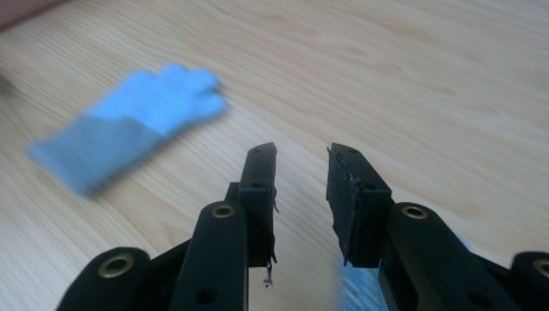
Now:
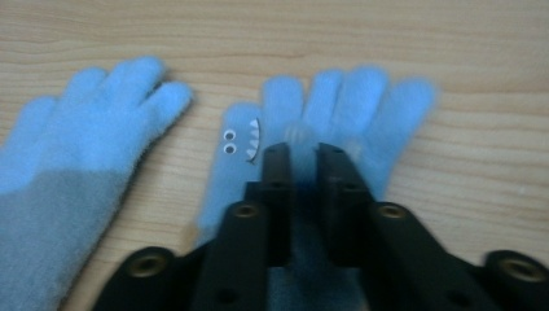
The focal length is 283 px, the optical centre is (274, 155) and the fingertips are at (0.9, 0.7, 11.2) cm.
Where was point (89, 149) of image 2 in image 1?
[154, 113]
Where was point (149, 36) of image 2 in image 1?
[222, 58]
